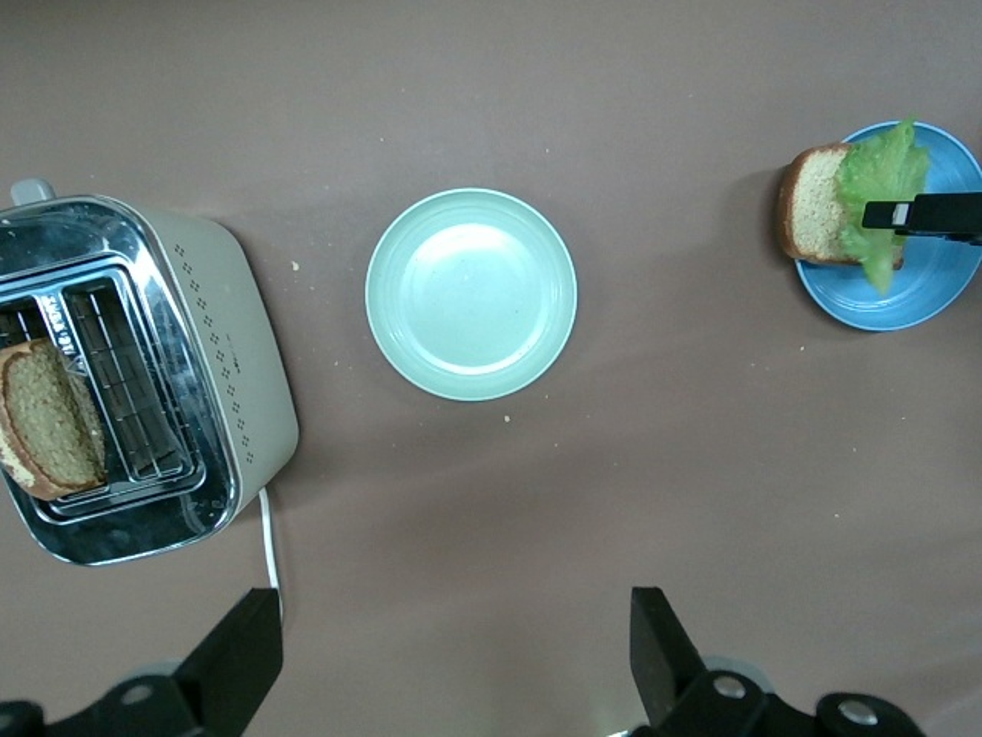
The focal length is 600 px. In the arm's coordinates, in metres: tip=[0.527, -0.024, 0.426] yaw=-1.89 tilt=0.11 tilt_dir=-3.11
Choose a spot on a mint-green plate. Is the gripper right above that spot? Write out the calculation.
Mint-green plate: at (471, 277)
Where the gripper would land: (468, 356)
Offset right in the image ~ 0.005 m
Offset up in the image ~ 0.077 m
Image right, in the arm's axes = (cos(yaw), sin(yaw)) = (cos(-1.89), sin(-1.89)) = (-0.314, -0.949)
Image up, in the arm's axes = (-sin(yaw), cos(yaw)) = (0.949, -0.314)
Move = offset right * image right + offset up * image up = 0.005 * (-0.314, -0.949) + 0.077 * (0.949, -0.314) = (0.072, -0.029) m
Target = tip + move = (0.527, -0.024) + (0.072, -0.029) = (0.599, -0.053) m
Distance to move = sqrt(0.072**2 + (-0.029)**2) = 0.078 m
Lined up (within 0.02 m)? 0.078 >= 0.02, so no
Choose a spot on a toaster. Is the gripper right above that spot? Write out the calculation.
Toaster: at (144, 295)
Where the gripper would land: (468, 356)
Offset right in the image ~ -0.210 m
Offset up in the image ~ 0.075 m
Image right, in the arm's axes = (cos(yaw), sin(yaw)) = (cos(-1.89), sin(-1.89)) = (-0.314, -0.949)
Image up, in the arm's axes = (-sin(yaw), cos(yaw)) = (0.949, -0.314)
Move = offset right * image right + offset up * image up = -0.210 * (-0.314, -0.949) + 0.075 * (0.949, -0.314) = (0.137, 0.176) m
Target = tip + move = (0.527, -0.024) + (0.137, 0.176) = (0.664, 0.152) m
Distance to move = sqrt(0.137**2 + 0.176**2) = 0.223 m
Lined up (within 0.02 m)? 0.223 >= 0.02, so no
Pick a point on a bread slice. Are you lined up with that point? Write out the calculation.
Bread slice: at (52, 444)
Where the gripper would land: (468, 356)
Offset right in the image ~ -0.273 m
Offset up in the image ~ -0.020 m
Image right, in the arm's axes = (cos(yaw), sin(yaw)) = (cos(-1.89), sin(-1.89)) = (-0.314, -0.949)
Image up, in the arm's axes = (-sin(yaw), cos(yaw)) = (0.949, -0.314)
Move = offset right * image right + offset up * image up = -0.273 * (-0.314, -0.949) + (-0.020) * (0.949, -0.314) = (0.067, 0.265) m
Target = tip + move = (0.527, -0.024) + (0.067, 0.265) = (0.594, 0.241) m
Distance to move = sqrt(0.067**2 + 0.265**2) = 0.273 m
Lined up (within 0.02 m)? 0.273 >= 0.02, so no
